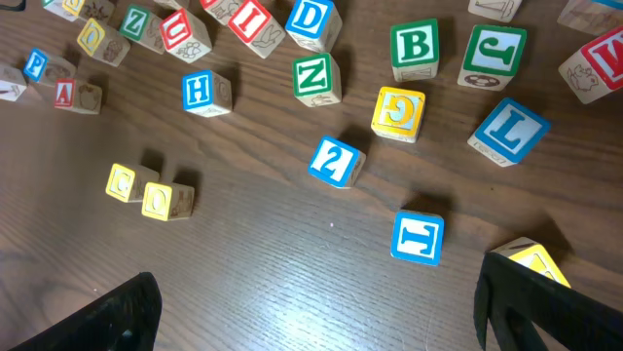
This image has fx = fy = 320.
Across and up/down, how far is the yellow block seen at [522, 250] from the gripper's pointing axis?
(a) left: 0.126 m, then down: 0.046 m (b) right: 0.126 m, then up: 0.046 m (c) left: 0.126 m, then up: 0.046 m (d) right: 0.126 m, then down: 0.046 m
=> d
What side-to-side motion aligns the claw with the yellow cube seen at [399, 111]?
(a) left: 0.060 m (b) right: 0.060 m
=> b
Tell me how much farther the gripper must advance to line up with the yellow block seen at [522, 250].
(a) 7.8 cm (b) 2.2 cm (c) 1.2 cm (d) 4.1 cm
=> a
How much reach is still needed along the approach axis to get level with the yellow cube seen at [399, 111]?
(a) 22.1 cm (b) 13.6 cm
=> b
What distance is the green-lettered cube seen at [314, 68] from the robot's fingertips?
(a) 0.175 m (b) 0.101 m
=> a
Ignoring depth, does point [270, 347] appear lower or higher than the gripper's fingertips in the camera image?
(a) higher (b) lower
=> b
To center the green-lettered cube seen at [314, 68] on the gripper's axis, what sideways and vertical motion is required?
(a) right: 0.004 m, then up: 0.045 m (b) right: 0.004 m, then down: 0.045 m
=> a
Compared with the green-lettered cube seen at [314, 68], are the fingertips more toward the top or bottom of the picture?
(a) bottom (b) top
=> a
